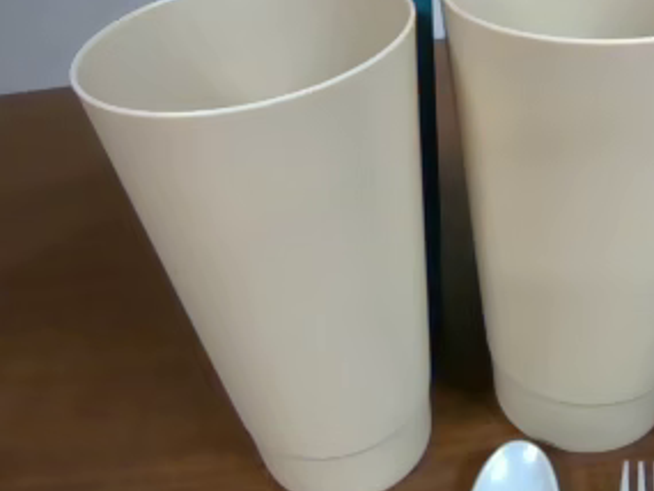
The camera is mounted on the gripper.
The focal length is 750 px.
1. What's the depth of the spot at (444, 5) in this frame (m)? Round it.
0.20
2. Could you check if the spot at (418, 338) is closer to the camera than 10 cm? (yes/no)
no
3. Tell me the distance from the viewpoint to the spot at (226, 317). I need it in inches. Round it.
8
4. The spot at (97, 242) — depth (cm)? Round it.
45
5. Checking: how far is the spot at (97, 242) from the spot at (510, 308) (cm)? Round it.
28
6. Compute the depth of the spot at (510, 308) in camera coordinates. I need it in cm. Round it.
24
